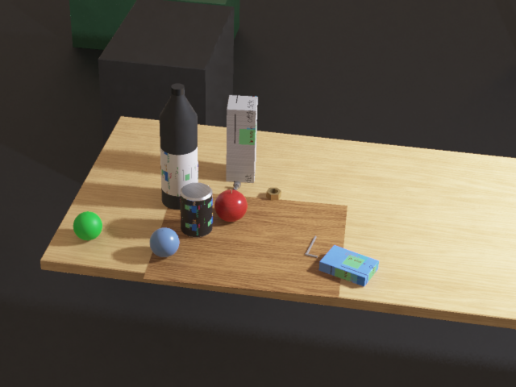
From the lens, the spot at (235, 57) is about 5.28 m away.
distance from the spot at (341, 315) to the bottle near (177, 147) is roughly 1.40 m
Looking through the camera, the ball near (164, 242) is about 2.35 m away.
